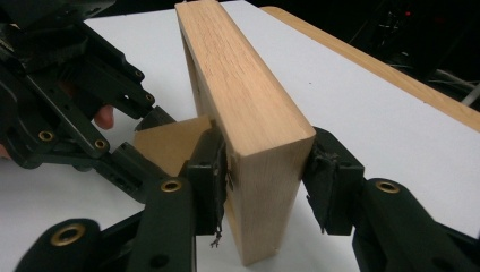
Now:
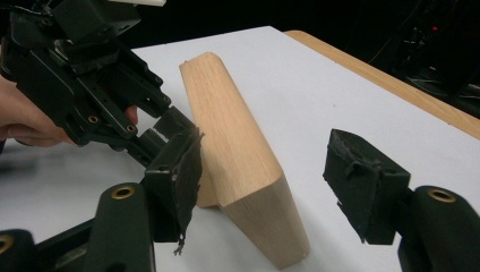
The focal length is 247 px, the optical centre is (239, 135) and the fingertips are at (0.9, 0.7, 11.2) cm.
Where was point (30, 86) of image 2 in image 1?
out of view
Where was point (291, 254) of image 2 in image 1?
[264, 249]
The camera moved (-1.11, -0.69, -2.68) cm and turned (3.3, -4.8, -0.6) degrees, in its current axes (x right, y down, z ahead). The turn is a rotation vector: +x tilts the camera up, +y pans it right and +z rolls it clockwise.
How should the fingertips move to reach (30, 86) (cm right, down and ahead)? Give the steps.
Same point in image 1: out of view, so can't triangulate
Estimated depth ≈ 14.0 cm
Right of the camera ≈ -12.0 cm
Down from the camera ≈ -2.8 cm
From the fingertips = (right, down, depth) - fingertips = (-12.0, -2.8, 14.0) - (0.9, 0.7, 11.2) = (-12.9, -3.5, 2.8) cm
Is that point where the fingertips would close? no
